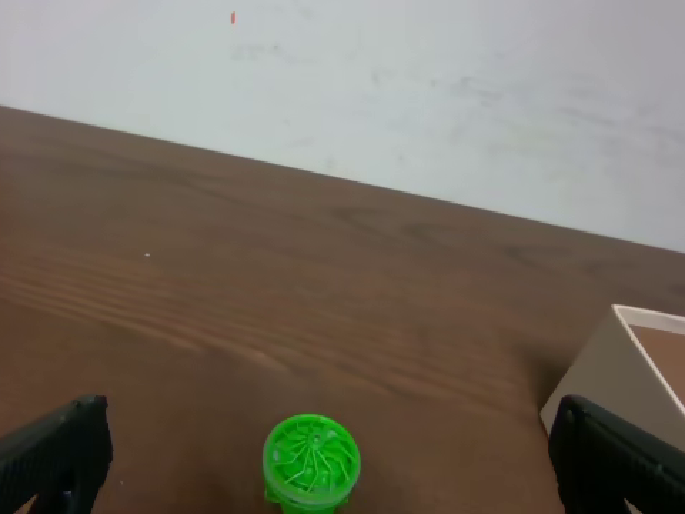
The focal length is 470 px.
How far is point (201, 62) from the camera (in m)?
0.557
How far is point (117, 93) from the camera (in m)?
0.590
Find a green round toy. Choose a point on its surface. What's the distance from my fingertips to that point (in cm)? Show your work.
Where the fingertips would meet: at (320, 422), depth ~ 9.5 cm
Green round toy: at (310, 447), depth ~ 24.4 cm
Forward = object depth - fingertip depth = 24.4 - 9.5 = 14.9 cm
Right of the fingertips ~ -0.7 cm
Down from the fingertips ~ 6.6 cm
Straight-line distance = sqrt(forward**2 + right**2 + down**2) = sqrt(14.9**2 + (-0.7)**2 + 6.6**2) = 16.3 cm
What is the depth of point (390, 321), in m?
0.385
